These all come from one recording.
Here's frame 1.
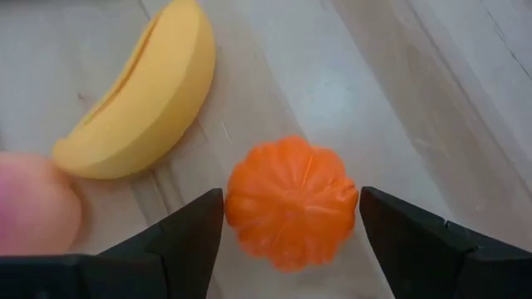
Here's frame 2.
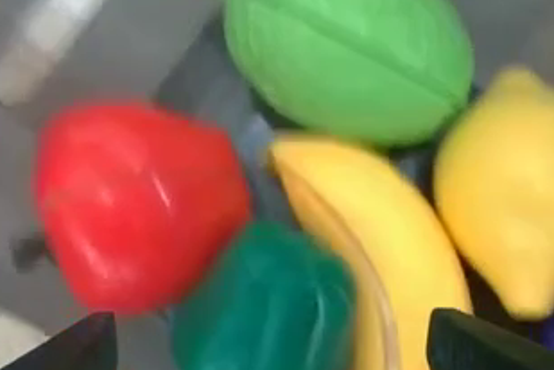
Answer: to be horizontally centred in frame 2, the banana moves left.
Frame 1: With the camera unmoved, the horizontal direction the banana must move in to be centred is right.
